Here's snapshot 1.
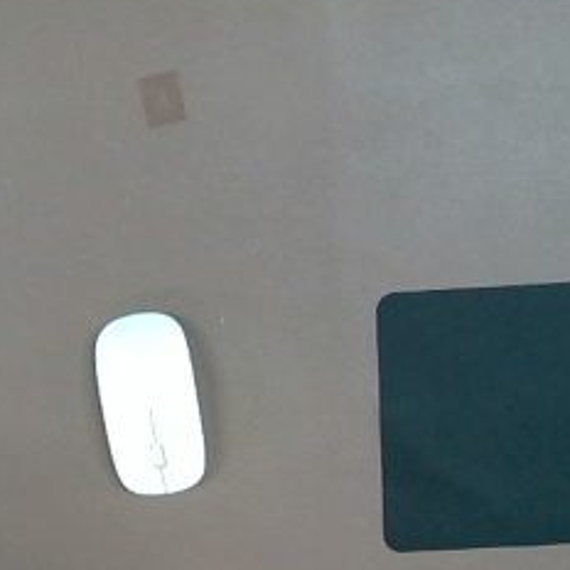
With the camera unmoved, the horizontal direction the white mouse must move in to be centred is right.
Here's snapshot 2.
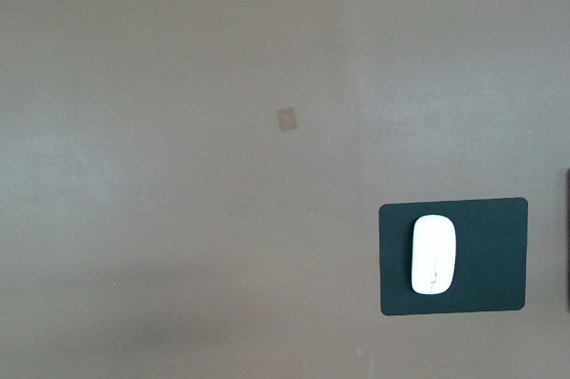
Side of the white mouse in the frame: right.
